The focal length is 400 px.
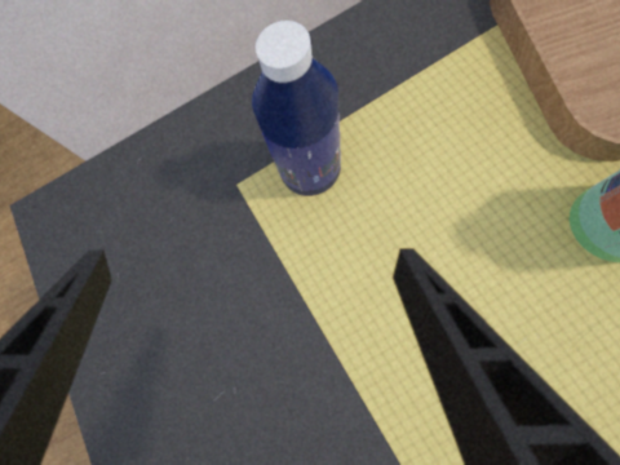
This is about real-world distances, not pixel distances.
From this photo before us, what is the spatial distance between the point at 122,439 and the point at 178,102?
55.8cm

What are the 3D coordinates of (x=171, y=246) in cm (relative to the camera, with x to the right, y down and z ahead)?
(-13.6, 1.3, 38.0)

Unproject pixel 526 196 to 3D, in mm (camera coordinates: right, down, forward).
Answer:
(181, -30, 363)

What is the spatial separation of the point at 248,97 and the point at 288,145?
0.16m

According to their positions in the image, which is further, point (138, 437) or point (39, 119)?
point (39, 119)

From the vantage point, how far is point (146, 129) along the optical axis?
1.361 feet

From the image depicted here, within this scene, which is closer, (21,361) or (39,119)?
(21,361)

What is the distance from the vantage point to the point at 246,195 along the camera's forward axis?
1.267ft

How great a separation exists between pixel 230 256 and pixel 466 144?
237mm

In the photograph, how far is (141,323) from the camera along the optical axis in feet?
1.20

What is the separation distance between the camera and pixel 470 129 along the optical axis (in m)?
0.38

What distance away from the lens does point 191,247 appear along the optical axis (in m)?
0.38

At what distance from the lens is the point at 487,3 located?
0.41m

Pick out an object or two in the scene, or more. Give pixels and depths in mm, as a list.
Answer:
- bottle (297, 110): 251 mm

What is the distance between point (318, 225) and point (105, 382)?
0.799 feet

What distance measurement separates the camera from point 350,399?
1.098 feet

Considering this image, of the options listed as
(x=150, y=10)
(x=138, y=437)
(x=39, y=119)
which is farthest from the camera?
(x=39, y=119)

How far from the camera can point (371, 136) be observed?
39.0 cm
